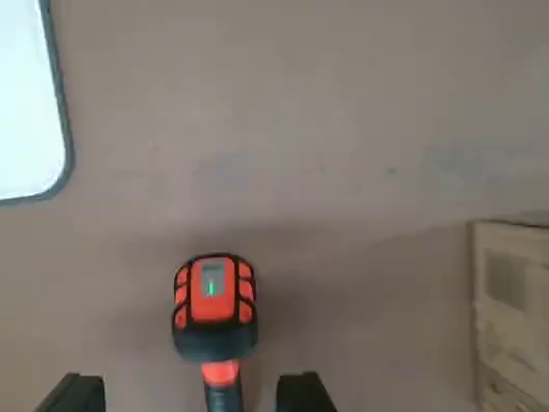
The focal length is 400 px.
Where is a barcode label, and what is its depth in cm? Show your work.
Position in the image: (505, 270)
Opposite edges: (506, 255), (506, 304)
Span in pixels = 304 - 255 = 49 px
True span ≈ 4.1 cm
Depth = focal length × true span / span in pixels = 400 × 4.1 / 49 = 33.5 cm
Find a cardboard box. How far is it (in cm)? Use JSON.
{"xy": [510, 250], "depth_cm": 31.7}
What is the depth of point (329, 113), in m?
0.360
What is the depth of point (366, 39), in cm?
34.9
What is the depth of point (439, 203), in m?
0.369
